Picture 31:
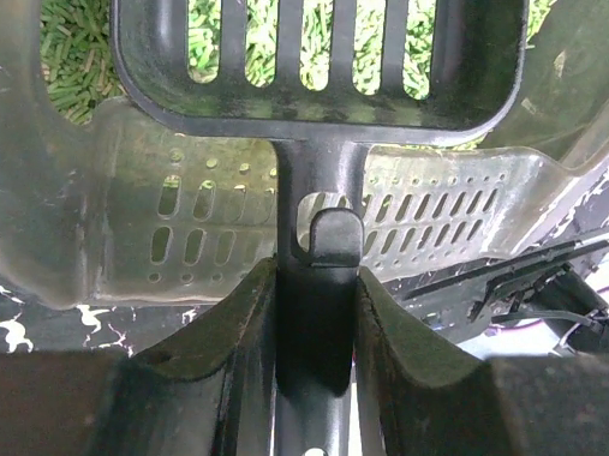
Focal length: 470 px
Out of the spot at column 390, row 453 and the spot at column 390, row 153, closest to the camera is the spot at column 390, row 453.
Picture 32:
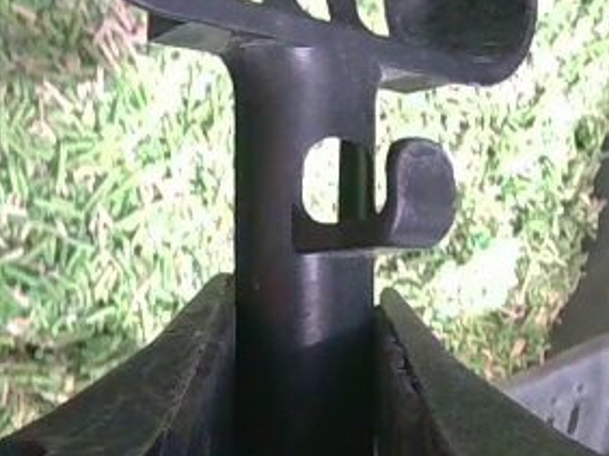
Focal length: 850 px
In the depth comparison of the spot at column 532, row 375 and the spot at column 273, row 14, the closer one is the spot at column 273, row 14.
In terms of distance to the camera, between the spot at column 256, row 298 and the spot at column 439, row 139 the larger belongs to the spot at column 439, row 139.
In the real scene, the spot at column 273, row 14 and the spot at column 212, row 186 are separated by 4 inches, point to point.
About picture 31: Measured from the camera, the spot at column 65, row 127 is 3 inches away.
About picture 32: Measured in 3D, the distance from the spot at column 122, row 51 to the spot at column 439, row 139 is 4 inches.
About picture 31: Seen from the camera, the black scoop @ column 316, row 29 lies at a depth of 5 inches.
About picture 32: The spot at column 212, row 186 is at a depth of 9 inches.
